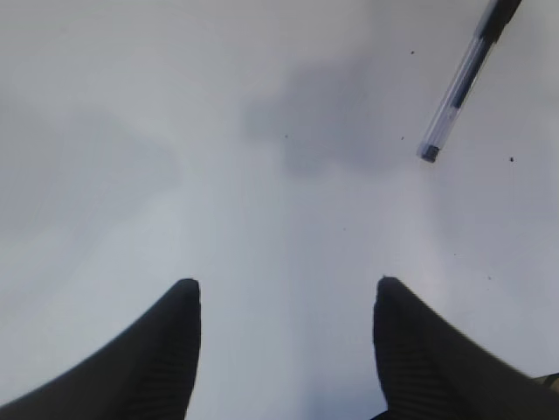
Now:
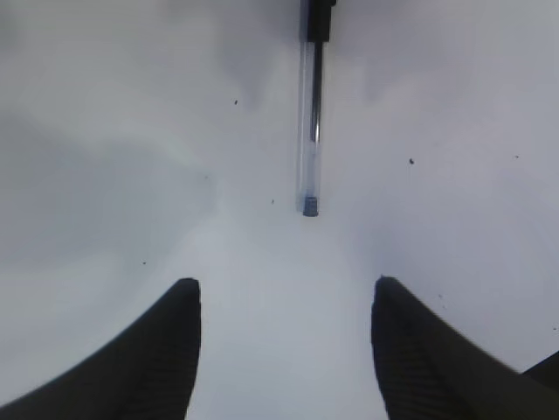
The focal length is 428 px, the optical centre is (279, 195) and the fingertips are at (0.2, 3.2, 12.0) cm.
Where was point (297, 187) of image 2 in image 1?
[426, 135]
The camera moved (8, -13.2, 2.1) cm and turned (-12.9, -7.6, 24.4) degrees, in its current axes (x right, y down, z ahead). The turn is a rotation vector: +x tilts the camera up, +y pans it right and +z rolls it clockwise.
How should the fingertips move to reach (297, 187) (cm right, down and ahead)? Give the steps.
Same point in image 1: (426, 135)
Lens distortion: small
With the camera's turn undone = (426, 135) rotated by (12.9, 7.6, -24.4) degrees = (440, -50)
Disparity in y = -50 - 187 = -237 px
Pixels from centre = -50 - 195 = -245 px
Depth = (focal length * move down - pixels from centre * move ahead) / disparity = (428 * (-13.2) - (-245) * 2.1) / (-237) = (-5649.6 - (-514.5)) / (-237) = -5135.1 / (-237) = 21.7 cm
Right of the camera = (x - centre x) * depth / focal length = (297 - 279) * 21.7 / 428 = 0.9 cm
Down from the camera = (y - centre y) * depth / focal length = (187 - 195) * 21.7 / 428 = -0.4 cm
From the fingertips = (right, down, depth) - fingertips = (0.9, -0.4, 21.7) - (0.2, 3.2, 12.0) = (0.7, -3.6, 9.7) cm
Between the fingers? no
